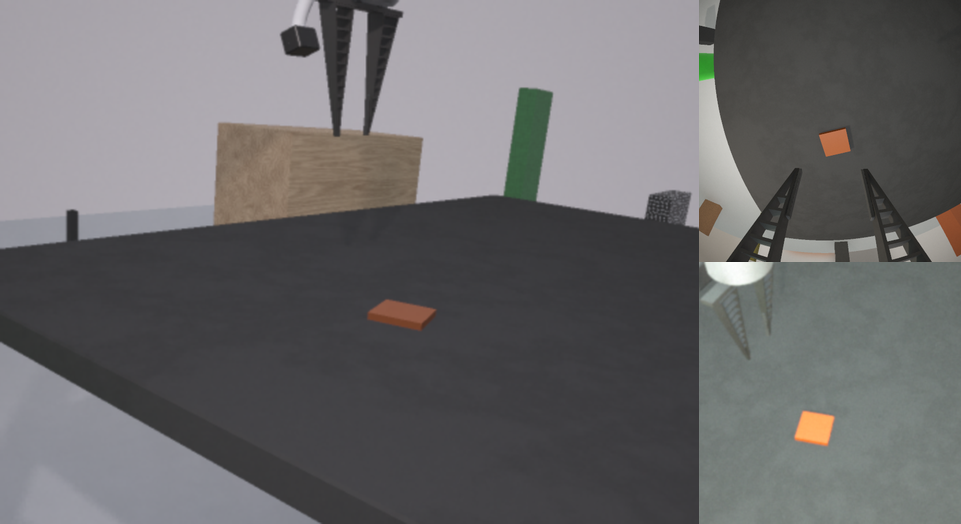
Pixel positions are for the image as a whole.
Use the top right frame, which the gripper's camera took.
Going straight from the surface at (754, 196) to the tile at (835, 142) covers 34.4 cm.
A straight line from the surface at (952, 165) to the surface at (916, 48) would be 43.8 cm long.
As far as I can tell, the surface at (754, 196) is 36.8 cm from the camera.
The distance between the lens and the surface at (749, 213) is 188.0 cm.
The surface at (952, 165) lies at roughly 34.5 cm from the camera.
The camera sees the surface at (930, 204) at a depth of 45.0 cm.
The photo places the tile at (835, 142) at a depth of 27.3 cm.
